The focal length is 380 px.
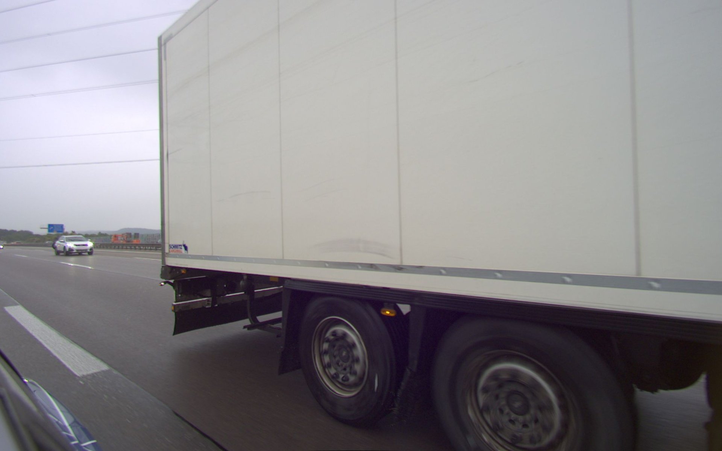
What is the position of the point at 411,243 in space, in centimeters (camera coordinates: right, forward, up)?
(34, 230, -12)

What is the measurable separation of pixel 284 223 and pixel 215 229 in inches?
44.9

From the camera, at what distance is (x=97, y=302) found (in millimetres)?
8956

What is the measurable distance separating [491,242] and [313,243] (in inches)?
54.7

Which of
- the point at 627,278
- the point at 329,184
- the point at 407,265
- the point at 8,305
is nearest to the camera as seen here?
the point at 627,278

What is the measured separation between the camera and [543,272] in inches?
70.5

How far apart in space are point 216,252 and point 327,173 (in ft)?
5.80

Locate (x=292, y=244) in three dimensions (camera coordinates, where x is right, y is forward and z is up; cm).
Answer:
(-51, 306, -16)

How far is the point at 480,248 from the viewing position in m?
2.03

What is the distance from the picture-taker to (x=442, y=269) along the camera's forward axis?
2087mm

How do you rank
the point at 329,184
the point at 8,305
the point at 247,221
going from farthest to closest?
1. the point at 8,305
2. the point at 247,221
3. the point at 329,184

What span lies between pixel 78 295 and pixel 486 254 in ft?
37.9

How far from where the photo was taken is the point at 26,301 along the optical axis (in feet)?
30.8

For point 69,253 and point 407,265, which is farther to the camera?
point 69,253

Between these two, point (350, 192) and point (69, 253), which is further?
point (69, 253)

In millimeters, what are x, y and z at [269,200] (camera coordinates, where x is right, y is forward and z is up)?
(-747, 3266, 200)

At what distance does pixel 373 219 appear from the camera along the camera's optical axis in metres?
2.50

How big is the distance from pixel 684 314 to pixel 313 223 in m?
2.15

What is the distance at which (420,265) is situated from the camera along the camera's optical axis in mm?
2268

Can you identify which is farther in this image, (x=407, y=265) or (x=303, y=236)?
(x=303, y=236)

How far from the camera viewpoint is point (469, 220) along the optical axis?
2.07 meters

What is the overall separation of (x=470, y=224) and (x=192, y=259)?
3.08 m

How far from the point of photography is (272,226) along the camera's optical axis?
3.24 metres
